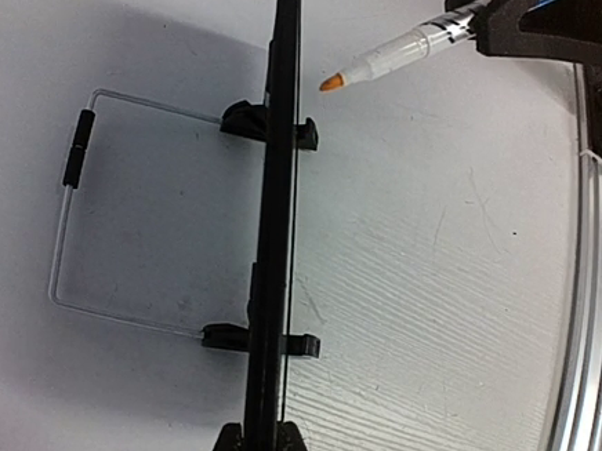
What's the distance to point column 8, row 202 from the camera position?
It's about 10.6 in away.
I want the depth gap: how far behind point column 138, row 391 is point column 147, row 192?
Estimated 1.8 in.
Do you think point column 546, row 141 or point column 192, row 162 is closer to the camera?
Point column 192, row 162.
